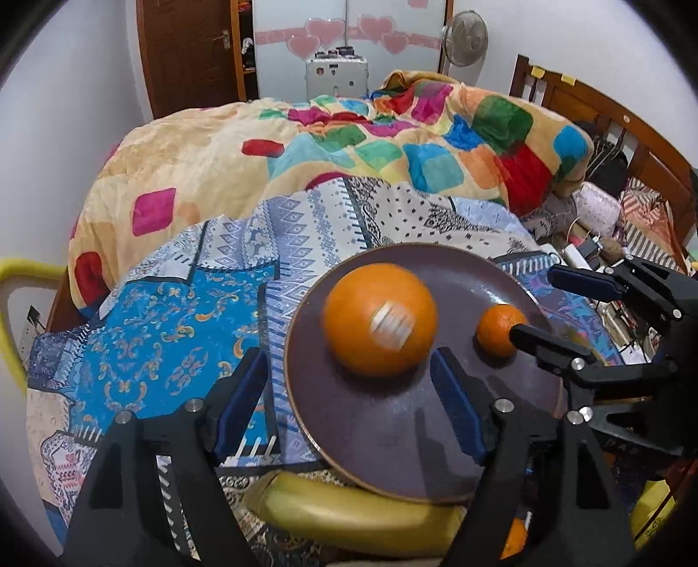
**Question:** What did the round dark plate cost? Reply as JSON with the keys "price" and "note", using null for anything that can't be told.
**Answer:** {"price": null, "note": "The photo doesn't show what the plate cost."}

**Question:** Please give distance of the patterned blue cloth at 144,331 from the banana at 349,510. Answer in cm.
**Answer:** 20.8

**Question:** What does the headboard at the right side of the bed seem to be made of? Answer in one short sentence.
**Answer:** The headboard seems to be made of wood.

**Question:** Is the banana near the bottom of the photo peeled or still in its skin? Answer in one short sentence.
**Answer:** The banana is still in its skin.

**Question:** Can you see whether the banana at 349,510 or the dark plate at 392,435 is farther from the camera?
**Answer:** dark plate

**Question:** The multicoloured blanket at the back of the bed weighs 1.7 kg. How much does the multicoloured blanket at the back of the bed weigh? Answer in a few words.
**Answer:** 1.7 kg

